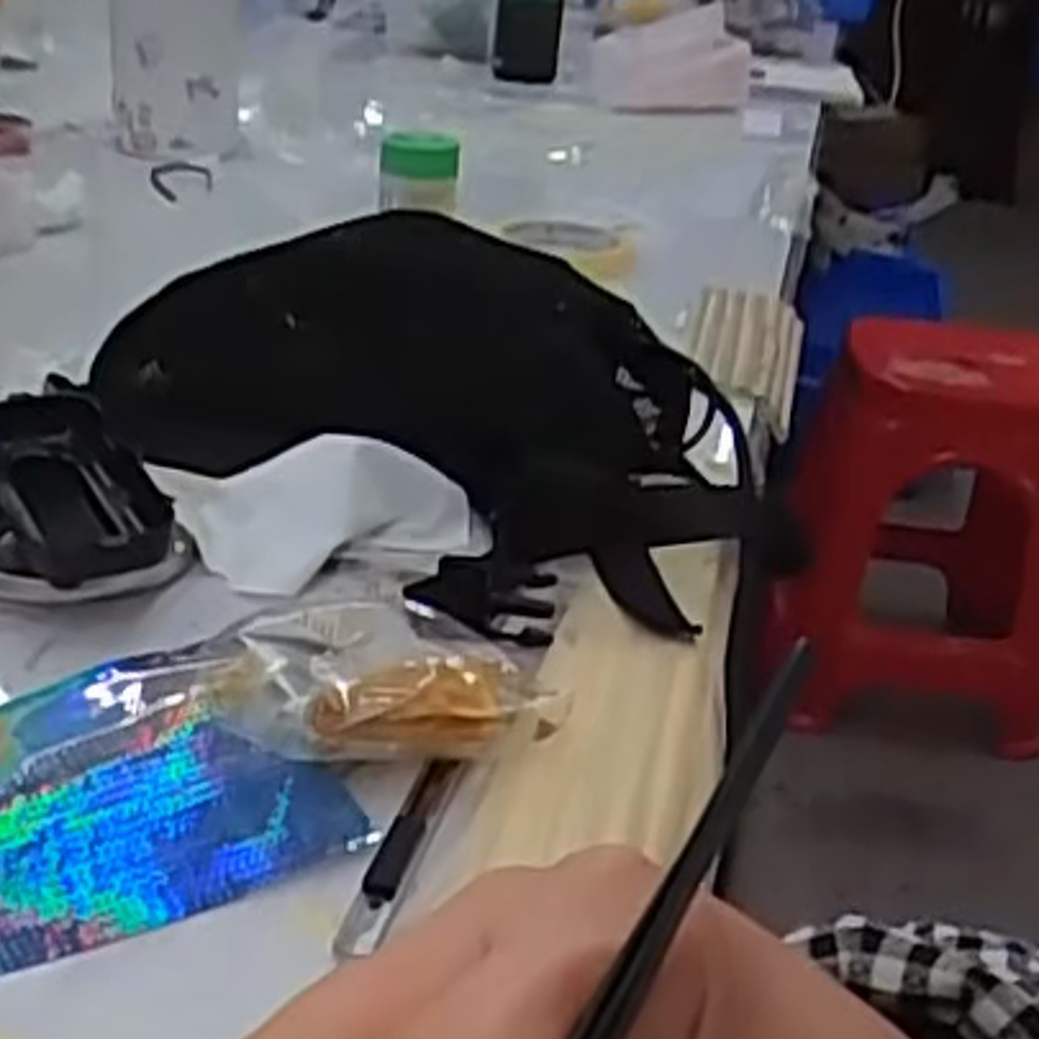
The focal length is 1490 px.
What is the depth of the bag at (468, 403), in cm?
63.4
